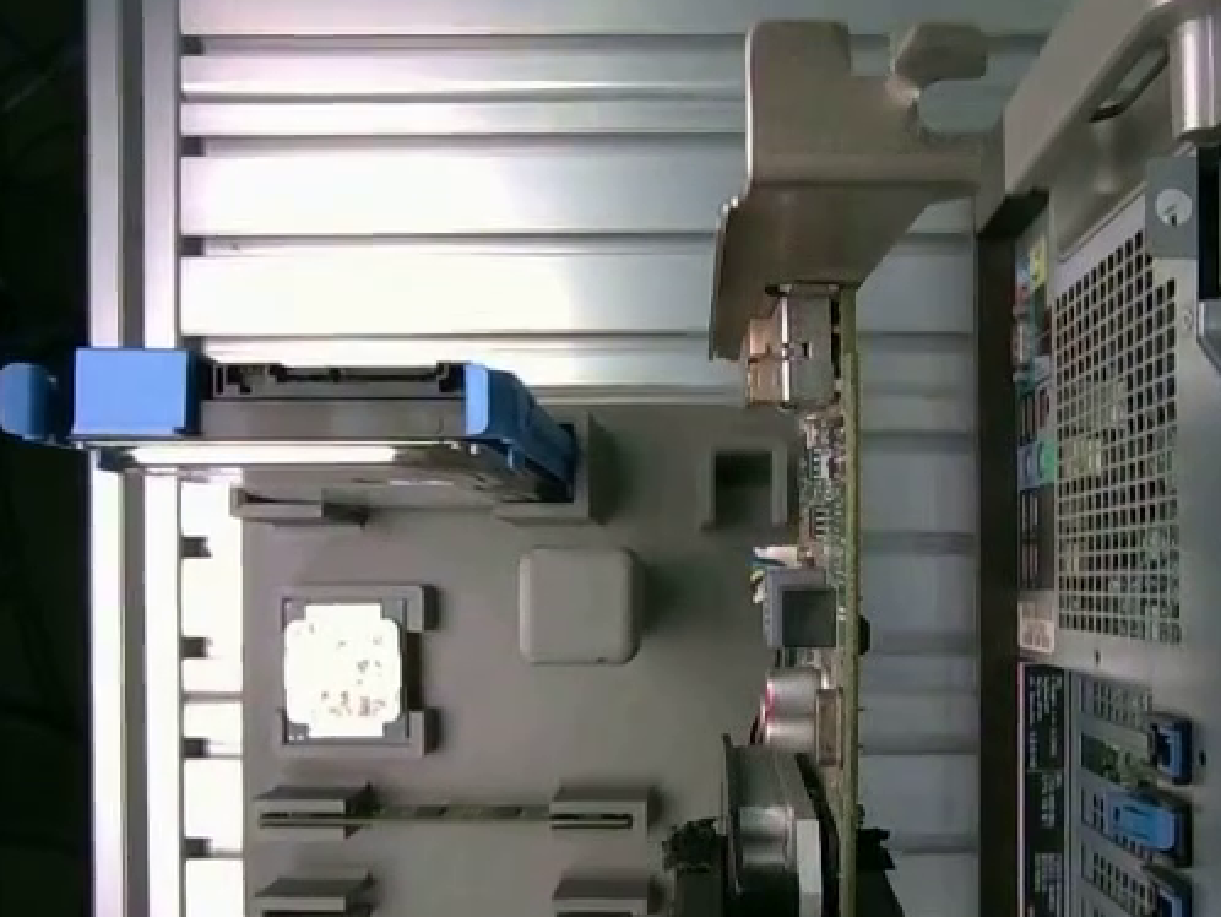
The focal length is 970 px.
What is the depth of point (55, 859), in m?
1.243
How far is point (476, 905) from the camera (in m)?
0.375
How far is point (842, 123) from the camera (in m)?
0.105
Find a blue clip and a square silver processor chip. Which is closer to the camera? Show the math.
Blue clip: pixel (506, 418), depth ≈ 22.5 cm
Square silver processor chip: pixel (342, 646), depth ≈ 35.8 cm
Compare the depths: 22.5 < 35.8
Answer: blue clip
